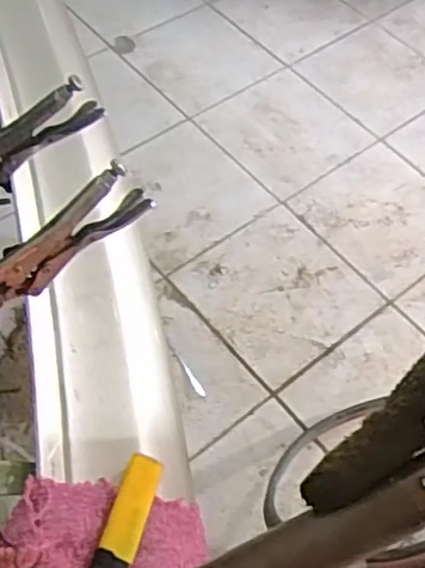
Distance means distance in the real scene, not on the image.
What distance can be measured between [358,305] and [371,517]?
1102 mm

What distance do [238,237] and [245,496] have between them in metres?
0.538

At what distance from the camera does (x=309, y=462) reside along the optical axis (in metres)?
1.164

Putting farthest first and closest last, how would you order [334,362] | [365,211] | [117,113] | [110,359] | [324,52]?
1. [324,52]
2. [117,113]
3. [365,211]
4. [334,362]
5. [110,359]

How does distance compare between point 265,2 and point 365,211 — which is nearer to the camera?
point 365,211

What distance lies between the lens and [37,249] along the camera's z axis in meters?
0.453

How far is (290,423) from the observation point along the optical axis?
4.004 feet

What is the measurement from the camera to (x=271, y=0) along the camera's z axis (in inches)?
82.95

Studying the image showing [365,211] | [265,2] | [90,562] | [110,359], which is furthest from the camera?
[265,2]

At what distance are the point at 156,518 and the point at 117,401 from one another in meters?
0.087

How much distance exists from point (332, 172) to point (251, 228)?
25.2 centimetres

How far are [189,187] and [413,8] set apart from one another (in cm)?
95.3

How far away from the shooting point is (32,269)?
0.460 meters

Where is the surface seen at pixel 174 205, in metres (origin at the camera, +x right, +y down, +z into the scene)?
(-0.081, -0.170, 1.510)

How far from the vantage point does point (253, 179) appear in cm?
157.7

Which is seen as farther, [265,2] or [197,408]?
[265,2]

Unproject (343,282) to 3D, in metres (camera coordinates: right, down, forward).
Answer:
(0.259, -0.003, 1.399)

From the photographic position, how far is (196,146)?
5.418 ft

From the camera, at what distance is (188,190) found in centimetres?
154.5

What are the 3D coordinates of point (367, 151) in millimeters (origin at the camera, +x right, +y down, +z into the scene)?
(361, -310, 1637)

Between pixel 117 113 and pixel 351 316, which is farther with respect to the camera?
pixel 117 113

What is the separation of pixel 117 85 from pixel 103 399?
4.489ft

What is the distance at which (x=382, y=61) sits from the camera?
6.187 ft
